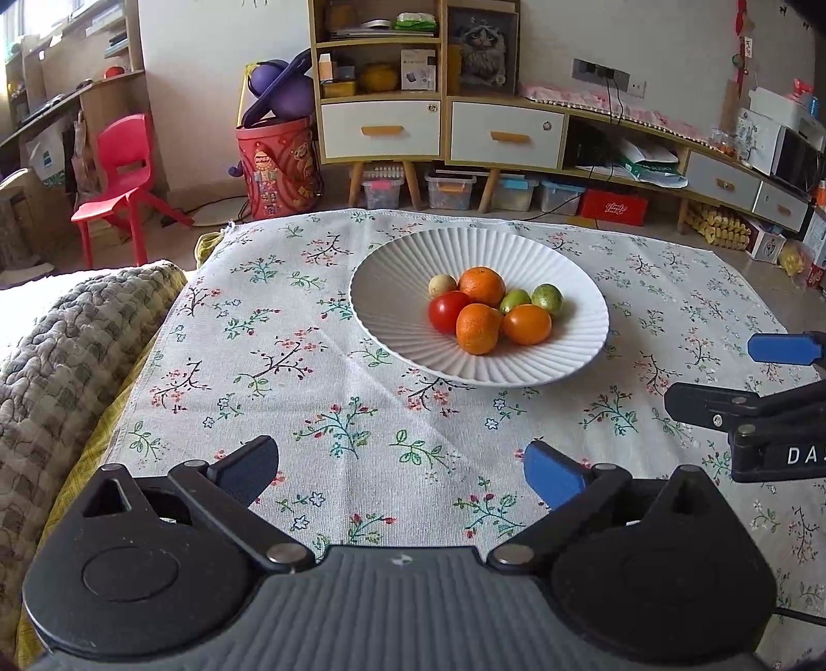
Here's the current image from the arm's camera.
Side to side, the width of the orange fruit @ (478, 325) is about 1.2 inches.
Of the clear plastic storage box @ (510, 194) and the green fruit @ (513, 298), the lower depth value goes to the green fruit.
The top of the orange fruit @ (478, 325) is 1.8 inches above the work surface.
